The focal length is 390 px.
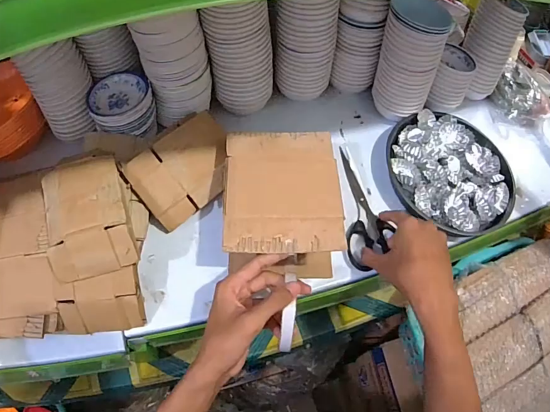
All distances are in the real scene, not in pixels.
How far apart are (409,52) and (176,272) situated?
0.430 meters

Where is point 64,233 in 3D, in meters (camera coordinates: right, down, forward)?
(-0.225, 0.032, 0.368)

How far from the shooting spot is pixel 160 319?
1.382 ft

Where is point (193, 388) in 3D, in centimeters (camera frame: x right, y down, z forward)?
(-7.6, 17.5, 33.2)

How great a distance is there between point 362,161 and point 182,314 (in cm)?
33.0

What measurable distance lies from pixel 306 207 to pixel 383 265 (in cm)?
10.7

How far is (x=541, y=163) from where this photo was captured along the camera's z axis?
594 millimetres

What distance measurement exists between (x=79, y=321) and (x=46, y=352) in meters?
0.060

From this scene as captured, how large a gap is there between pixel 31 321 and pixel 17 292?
41mm

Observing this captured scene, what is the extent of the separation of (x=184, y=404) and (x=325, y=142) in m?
0.335

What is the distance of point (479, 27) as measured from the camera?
54.5cm

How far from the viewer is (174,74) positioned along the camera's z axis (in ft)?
1.563

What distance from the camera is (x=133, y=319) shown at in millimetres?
406

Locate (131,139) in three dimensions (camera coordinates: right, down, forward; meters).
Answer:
(-0.191, -0.087, 0.483)

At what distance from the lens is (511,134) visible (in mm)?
638

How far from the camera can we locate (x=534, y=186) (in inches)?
21.91

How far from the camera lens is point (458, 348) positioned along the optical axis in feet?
1.118

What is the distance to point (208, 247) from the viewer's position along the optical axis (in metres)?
0.475
